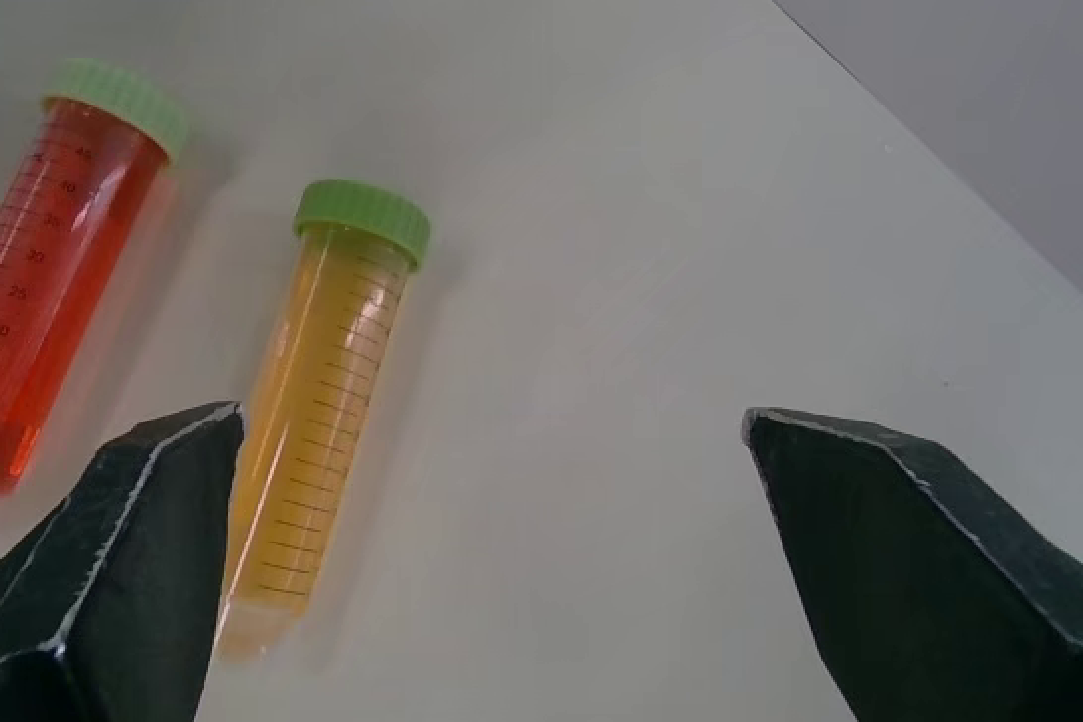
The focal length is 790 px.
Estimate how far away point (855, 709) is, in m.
0.08
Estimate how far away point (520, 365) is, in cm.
22.2
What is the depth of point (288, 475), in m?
0.19
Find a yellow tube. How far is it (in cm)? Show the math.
Position in the image: (320, 415)
Endpoints: (253, 651), (372, 188)
Apparent span = √((372 - 253)² + (651 - 188)²) = 478 px
True span ≈ 11.9 cm
Depth = focal length × true span / apparent span = 790 × 11.9 / 478 = 19.7 cm
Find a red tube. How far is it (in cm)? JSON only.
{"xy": [22, 316], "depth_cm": 17.8}
